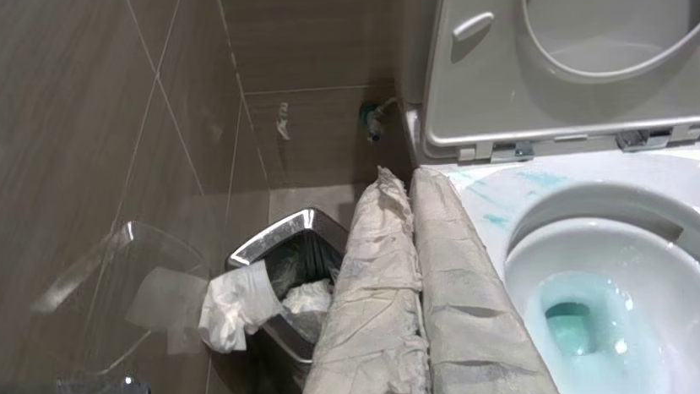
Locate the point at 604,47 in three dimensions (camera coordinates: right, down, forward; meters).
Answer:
(0.289, -0.168, 0.616)

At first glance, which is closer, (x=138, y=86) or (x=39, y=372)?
(x=39, y=372)

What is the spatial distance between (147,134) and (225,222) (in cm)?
30.6

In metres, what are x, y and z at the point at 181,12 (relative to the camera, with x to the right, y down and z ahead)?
(-0.200, -0.219, 0.657)

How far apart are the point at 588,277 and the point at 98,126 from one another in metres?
0.626

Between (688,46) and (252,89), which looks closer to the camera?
(688,46)

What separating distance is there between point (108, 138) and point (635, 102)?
568 millimetres

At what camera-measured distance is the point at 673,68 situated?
609 millimetres

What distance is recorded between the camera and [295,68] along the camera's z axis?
97.8 centimetres

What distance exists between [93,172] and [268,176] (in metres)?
0.784

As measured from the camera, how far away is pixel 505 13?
55.6 centimetres

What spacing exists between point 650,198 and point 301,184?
0.736 meters

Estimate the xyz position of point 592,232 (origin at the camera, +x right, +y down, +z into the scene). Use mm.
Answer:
(318, 46, 702)

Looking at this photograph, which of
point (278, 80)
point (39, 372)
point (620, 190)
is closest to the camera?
point (39, 372)

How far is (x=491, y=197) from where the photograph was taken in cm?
64.4

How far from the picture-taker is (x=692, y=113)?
0.651m

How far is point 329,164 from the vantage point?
46.22 inches

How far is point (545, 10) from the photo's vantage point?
23.33 inches

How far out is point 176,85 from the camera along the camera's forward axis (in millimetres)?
623

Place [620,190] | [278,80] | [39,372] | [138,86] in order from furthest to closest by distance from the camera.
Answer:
[278,80] > [620,190] > [138,86] > [39,372]

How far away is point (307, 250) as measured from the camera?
824 mm

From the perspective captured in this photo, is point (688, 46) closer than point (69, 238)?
No

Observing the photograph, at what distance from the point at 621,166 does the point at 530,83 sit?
6.69 inches
